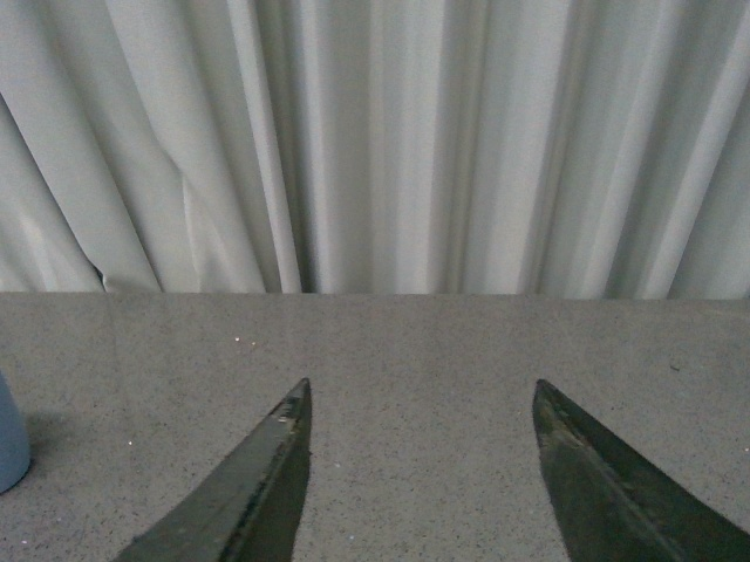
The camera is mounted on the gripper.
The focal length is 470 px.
The gripper should point straight at the cup. How far must it move in each in-plane direction?

314 mm to the left, 238 mm down.

Along the gripper's pointing direction, would the cup lie beyond a 98 mm advance? Return a boolean.

True

